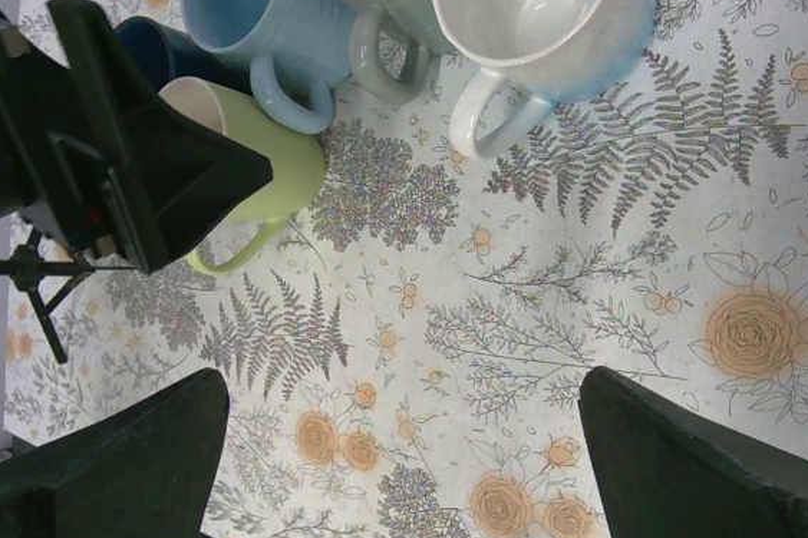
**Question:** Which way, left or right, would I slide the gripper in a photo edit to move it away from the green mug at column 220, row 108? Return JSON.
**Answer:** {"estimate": "right"}

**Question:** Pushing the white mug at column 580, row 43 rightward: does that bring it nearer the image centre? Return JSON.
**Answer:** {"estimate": "no"}

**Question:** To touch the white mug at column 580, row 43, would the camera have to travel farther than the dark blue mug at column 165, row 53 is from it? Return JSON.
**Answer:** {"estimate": "no"}

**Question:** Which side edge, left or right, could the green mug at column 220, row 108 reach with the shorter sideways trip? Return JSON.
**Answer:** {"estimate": "left"}

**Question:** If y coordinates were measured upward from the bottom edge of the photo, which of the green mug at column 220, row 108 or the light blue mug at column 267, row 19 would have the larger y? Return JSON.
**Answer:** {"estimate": "the light blue mug"}

